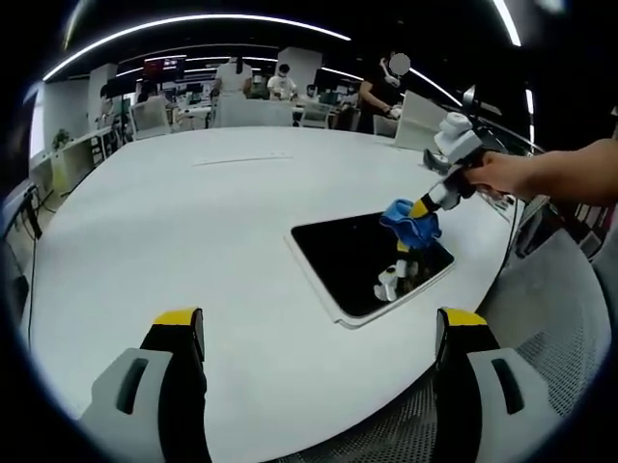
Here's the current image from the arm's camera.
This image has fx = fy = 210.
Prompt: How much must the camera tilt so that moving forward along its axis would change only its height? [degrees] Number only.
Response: 54

